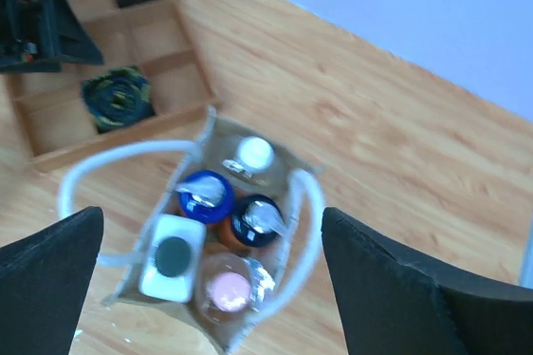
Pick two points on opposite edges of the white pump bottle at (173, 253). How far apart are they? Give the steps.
True size ≈ 7.4 cm
Edges: (163, 298), (182, 217)
Apparent size = √((182 - 163)² + (298 - 217)²) = 83 px
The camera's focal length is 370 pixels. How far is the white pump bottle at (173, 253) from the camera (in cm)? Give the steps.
Depth = focal length × true size / apparent size = 370 × 7.4 / 83 = 33.0 cm
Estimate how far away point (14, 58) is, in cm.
35.3
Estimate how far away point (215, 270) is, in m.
0.33
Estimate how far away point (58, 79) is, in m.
0.53
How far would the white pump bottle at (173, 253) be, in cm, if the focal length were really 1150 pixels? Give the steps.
Depth = focal length × true size / apparent size = 1150 × 7.4 / 83 = 102.5 cm
